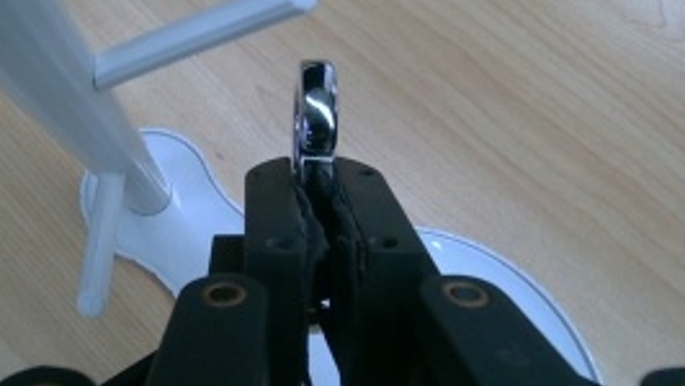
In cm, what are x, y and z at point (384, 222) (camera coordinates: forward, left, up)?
(8.8, -0.6, -0.4)

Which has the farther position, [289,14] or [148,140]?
[148,140]

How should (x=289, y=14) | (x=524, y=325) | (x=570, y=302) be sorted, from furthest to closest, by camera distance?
(x=570, y=302) → (x=289, y=14) → (x=524, y=325)

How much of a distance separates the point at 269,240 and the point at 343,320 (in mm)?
17

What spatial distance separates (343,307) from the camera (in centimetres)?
8.6

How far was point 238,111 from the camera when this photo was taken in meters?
0.26

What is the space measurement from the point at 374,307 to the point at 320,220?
0.03 meters

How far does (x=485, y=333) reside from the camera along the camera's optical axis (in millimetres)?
67

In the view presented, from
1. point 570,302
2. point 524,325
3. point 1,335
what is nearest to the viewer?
point 524,325

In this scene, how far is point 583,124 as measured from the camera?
283 millimetres

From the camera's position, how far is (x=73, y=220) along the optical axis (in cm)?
23.7

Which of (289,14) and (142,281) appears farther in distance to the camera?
(142,281)

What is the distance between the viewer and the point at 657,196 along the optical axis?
281mm

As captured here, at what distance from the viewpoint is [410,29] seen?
280 mm

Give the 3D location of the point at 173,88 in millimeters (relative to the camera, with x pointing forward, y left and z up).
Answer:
(256, 80, 49)

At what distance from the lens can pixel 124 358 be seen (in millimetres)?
230

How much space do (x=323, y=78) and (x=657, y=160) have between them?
0.779ft

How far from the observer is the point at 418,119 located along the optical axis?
271 millimetres

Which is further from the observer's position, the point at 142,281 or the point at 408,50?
the point at 408,50

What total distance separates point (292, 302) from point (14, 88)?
0.07 meters

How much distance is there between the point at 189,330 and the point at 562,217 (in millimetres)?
239

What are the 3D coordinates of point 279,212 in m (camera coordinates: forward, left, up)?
(0.091, 0.010, -0.003)

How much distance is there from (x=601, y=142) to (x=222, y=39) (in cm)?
22.9
